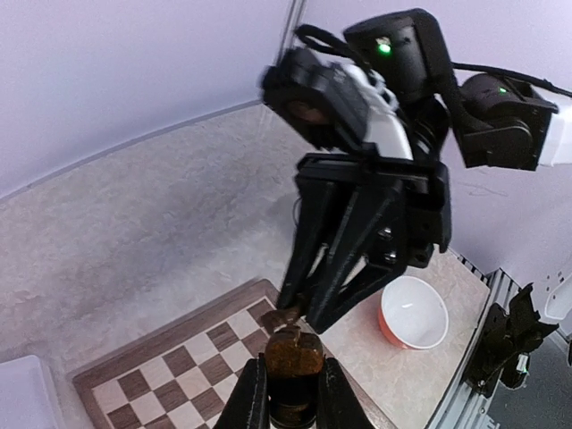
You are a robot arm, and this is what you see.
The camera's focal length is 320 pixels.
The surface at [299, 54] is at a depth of 11.8 centimetres.
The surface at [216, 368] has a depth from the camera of 32.6 centimetres.
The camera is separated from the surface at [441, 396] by 38.2 centimetres.
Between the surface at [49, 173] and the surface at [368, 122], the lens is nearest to the surface at [368, 122].
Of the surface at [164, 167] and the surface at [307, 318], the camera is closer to the surface at [307, 318].
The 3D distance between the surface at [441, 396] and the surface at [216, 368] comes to 33.3 centimetres.
